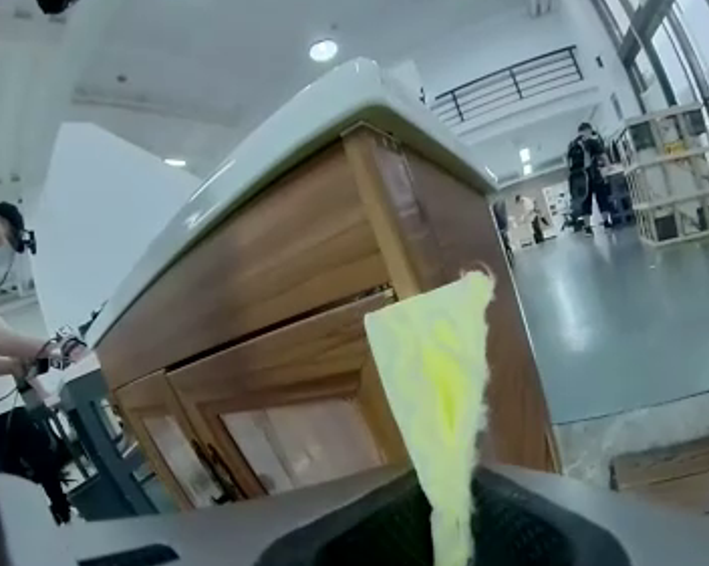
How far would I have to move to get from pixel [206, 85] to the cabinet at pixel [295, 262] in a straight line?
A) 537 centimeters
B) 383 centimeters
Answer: A
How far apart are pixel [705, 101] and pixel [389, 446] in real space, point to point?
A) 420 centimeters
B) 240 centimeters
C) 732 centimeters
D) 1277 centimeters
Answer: A
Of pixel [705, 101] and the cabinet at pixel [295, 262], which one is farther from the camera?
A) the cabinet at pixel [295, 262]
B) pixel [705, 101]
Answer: B
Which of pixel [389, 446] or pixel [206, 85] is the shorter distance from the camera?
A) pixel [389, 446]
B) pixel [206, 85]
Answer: A
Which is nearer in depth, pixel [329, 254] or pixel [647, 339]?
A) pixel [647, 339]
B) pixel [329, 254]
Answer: B
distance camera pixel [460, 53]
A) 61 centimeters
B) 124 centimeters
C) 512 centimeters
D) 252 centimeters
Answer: C
